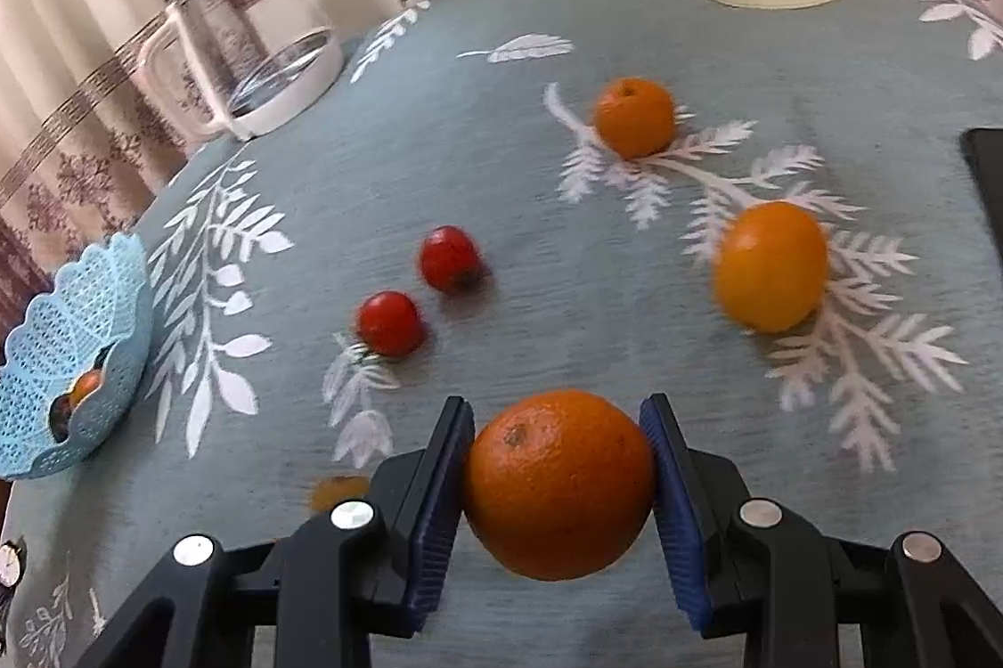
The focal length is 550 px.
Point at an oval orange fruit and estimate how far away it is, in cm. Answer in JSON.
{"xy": [632, 115], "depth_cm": 24.0}
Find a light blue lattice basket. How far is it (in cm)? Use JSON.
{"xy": [98, 304], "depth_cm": 33.2}
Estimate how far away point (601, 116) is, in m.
0.248
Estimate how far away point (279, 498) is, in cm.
19.2
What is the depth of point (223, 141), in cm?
52.9
